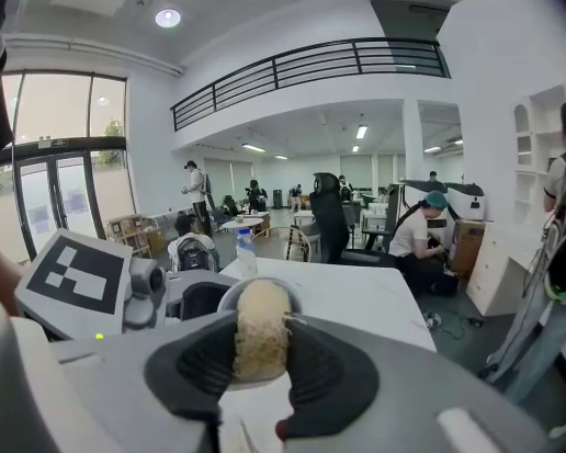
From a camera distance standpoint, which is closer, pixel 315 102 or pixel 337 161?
pixel 315 102

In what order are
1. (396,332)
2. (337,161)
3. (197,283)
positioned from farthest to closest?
(337,161), (396,332), (197,283)

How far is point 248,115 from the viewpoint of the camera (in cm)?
274.1

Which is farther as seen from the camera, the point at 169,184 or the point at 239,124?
the point at 169,184

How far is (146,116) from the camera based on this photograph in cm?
277.3

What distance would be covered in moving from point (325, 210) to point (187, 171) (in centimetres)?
448.0

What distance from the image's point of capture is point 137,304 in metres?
0.090

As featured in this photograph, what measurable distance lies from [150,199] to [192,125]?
80.12 inches

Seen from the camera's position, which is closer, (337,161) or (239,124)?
(239,124)

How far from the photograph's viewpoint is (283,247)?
3055 millimetres

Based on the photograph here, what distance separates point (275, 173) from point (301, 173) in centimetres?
90.6

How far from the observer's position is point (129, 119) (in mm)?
2438

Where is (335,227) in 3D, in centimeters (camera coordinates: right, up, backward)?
(39.9, -0.8, -124.8)

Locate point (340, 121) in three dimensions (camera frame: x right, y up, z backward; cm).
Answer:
(136.8, 242.5, -340.8)

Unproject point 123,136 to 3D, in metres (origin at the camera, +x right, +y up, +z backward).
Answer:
(-3.642, 2.155, -2.549)

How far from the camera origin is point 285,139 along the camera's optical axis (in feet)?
15.504

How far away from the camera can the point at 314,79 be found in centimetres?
229.3

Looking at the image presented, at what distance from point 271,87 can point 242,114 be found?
30.10 inches

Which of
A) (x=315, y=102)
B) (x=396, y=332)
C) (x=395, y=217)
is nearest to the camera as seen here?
(x=396, y=332)

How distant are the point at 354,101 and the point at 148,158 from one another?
442.7 cm

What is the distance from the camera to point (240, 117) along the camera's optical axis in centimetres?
279.9

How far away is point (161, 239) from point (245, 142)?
357.6 cm

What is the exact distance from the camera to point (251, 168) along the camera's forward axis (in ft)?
18.993
